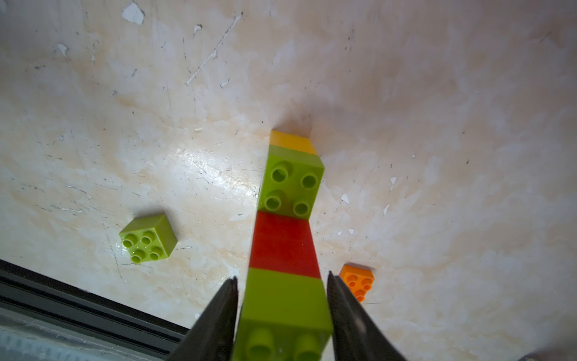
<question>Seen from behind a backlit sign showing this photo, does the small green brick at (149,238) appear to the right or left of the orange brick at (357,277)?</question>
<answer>right</answer>
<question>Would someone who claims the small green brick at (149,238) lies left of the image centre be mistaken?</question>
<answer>no</answer>
